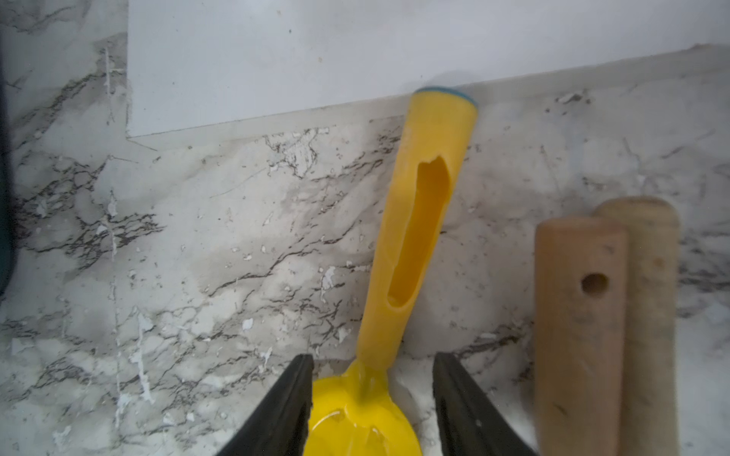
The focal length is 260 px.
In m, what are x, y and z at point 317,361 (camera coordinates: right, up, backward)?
(-0.023, -0.060, -0.122)

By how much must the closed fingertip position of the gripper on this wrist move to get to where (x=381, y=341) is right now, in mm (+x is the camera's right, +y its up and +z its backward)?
(5, 9, -5)

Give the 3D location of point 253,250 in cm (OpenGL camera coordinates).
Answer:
(-5.8, -1.2, -13.2)

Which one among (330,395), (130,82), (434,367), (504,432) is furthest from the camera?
(130,82)

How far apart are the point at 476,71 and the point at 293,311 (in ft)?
0.422

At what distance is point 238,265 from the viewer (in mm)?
133

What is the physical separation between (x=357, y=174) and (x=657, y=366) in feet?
0.410

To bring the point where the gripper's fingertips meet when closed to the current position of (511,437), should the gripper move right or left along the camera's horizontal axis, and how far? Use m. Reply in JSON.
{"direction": "right", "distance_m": 0.031}

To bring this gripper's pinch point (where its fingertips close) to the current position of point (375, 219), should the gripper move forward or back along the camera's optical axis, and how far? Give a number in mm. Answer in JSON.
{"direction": "forward", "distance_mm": 27}

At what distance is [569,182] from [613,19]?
58 mm

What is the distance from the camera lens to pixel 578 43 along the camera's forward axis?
98 millimetres

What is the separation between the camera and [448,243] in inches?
4.56

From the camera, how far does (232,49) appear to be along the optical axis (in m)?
0.125

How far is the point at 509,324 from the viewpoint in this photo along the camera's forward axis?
0.357 feet

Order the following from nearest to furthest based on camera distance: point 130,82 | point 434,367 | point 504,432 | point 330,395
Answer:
1. point 504,432
2. point 434,367
3. point 330,395
4. point 130,82

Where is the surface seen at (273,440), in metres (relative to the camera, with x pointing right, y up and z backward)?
(-0.025, -0.054, -0.068)

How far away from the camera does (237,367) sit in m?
0.129

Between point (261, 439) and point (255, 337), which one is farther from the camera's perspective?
point (255, 337)

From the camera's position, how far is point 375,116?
12.3cm

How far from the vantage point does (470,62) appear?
105 millimetres

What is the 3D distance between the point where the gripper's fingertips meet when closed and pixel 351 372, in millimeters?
17

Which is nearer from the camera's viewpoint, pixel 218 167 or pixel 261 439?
pixel 261 439

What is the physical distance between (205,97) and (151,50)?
1.69 inches

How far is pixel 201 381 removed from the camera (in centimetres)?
13.2

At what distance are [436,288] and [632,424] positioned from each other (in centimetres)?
7.1

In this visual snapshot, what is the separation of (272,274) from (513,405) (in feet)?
0.397
